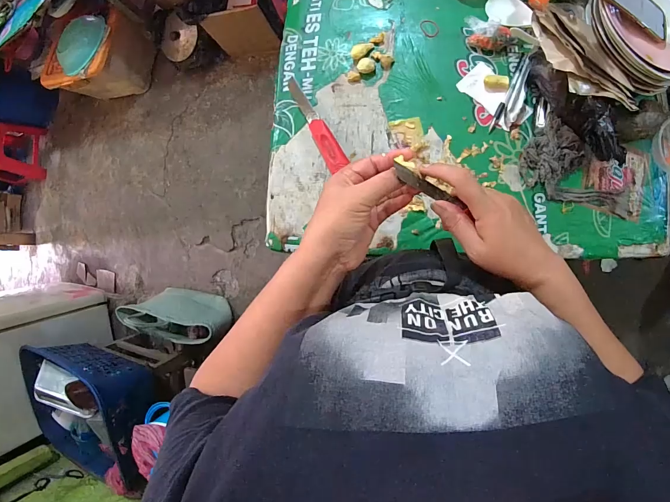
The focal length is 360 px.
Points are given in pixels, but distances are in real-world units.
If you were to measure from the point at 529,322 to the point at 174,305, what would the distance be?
4.644 ft

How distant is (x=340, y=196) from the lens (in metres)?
0.35

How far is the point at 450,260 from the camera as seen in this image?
1.294ft

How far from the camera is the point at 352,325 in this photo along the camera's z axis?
26.7 cm

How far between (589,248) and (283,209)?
1.650ft

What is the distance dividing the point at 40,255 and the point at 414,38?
2.53m

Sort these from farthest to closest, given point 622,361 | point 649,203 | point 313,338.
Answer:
point 649,203 > point 622,361 > point 313,338

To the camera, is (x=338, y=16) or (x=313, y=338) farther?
(x=338, y=16)

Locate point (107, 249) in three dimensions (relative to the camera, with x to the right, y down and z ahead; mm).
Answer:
(-1209, 26, 1646)

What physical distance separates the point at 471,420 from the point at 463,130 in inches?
17.50

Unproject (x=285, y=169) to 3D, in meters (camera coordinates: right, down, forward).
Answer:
(-0.080, -0.129, 0.572)

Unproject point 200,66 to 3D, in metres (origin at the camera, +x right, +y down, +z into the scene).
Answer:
(-0.639, -0.817, 1.421)

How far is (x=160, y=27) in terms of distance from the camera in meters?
1.27

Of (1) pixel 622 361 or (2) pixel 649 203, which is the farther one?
(2) pixel 649 203

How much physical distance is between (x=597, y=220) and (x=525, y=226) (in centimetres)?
27.8

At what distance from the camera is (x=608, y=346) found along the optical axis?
30.9 cm

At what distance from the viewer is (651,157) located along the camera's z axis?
437 mm

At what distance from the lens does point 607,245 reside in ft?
1.56

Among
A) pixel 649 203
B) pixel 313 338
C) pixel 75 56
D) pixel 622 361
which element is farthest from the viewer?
pixel 75 56

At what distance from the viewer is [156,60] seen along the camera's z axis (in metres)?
1.45

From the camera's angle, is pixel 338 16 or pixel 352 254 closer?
pixel 352 254

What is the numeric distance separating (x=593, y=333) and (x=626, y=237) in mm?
280

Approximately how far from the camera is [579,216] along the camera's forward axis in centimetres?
47.9
